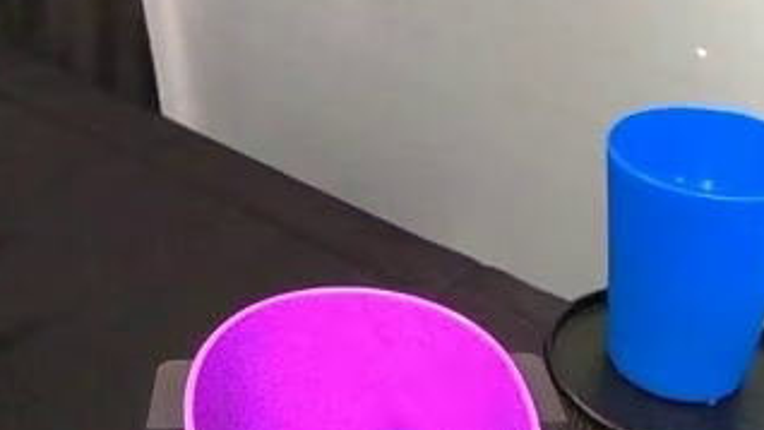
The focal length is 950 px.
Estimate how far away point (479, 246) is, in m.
0.94
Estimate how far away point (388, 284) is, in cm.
52.1
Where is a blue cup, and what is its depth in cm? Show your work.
Pixel: (681, 299)
Edge pixels: (715, 111), (715, 399)
Size in pixels = 399 - 111 = 288 px
True size ≈ 9.4 cm
Depth = focal length * true size / size in pixels = 950 * 9.4 / 288 = 31.0 cm
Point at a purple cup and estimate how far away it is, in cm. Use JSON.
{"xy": [361, 423], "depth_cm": 16.7}
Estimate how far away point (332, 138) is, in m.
1.03
